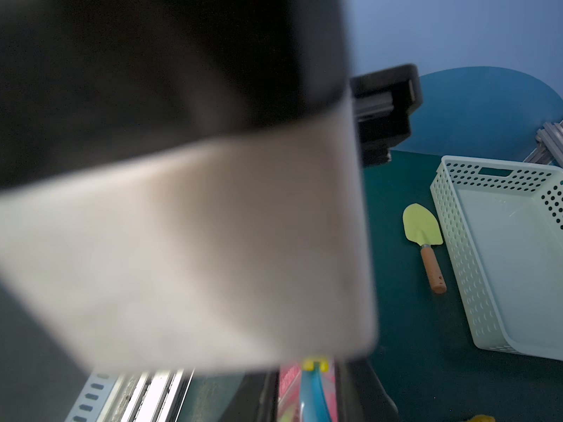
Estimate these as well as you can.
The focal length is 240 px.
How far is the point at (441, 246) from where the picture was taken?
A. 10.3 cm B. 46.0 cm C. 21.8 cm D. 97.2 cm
B.
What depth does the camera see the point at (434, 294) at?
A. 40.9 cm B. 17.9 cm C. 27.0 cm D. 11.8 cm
A.
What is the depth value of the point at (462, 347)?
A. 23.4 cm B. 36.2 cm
B.
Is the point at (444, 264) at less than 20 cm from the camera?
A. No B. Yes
A.
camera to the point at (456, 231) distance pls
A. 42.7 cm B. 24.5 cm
A.
